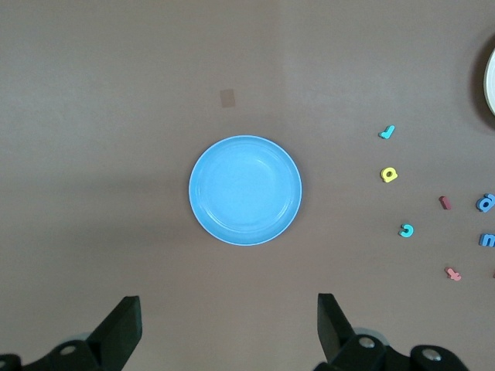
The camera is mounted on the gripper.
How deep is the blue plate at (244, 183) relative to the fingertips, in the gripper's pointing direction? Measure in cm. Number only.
38.4
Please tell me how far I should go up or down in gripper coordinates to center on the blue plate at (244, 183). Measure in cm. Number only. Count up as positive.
3.8
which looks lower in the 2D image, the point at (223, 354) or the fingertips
the point at (223, 354)
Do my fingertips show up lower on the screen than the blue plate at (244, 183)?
yes
